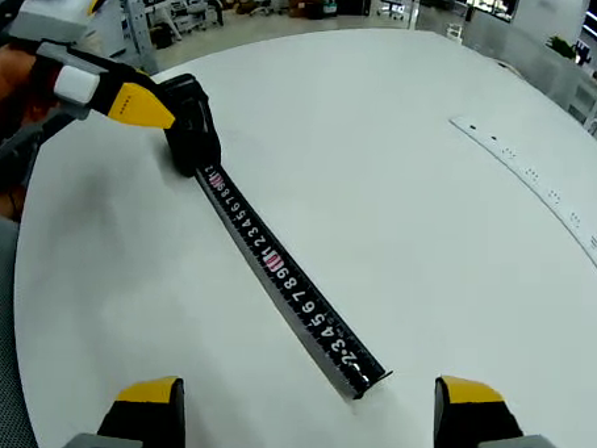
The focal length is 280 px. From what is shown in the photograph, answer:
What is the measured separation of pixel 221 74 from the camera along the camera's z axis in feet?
1.365

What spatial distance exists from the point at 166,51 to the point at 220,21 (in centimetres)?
119.3

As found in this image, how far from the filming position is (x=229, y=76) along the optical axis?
0.404m

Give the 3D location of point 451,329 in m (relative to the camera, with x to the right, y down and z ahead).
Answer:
(0.109, 0.073, 0.166)

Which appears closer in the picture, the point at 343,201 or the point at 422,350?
the point at 422,350

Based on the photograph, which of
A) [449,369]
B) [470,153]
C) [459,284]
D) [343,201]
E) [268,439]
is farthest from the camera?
[470,153]

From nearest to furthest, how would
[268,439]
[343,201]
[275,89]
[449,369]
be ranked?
[268,439] → [449,369] → [343,201] → [275,89]

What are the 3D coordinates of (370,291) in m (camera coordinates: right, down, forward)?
(0.050, 0.047, 0.186)

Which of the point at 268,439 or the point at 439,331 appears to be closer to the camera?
the point at 268,439

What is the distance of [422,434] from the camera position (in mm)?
125

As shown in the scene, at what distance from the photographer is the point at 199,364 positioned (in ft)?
0.512

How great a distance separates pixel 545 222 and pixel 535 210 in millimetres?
18

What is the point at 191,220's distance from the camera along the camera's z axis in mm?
226

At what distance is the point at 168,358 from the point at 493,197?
0.332 m

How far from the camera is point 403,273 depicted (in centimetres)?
19.4

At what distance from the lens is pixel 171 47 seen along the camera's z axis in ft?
10.011

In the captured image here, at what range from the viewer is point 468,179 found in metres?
0.259

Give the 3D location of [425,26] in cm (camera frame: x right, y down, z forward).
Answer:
(225.2, -375.4, 381.6)

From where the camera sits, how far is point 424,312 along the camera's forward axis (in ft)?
0.576

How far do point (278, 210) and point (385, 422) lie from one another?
0.583ft

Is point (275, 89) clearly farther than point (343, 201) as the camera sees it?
Yes

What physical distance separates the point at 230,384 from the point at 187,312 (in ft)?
0.195

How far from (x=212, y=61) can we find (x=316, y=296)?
50.8 cm
